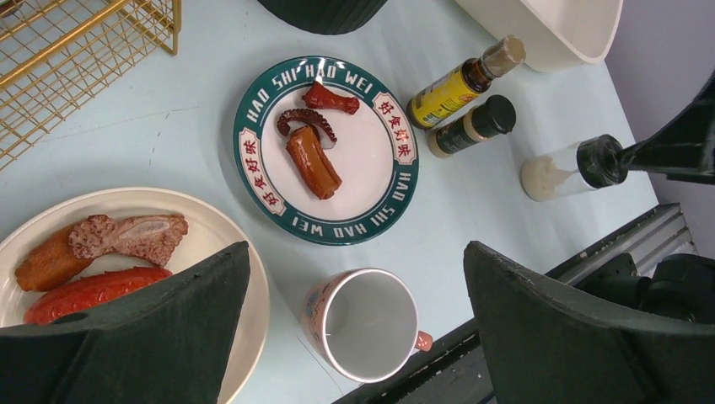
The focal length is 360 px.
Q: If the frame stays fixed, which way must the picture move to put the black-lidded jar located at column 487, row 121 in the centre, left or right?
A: left
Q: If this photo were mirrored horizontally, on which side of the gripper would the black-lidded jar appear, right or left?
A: left
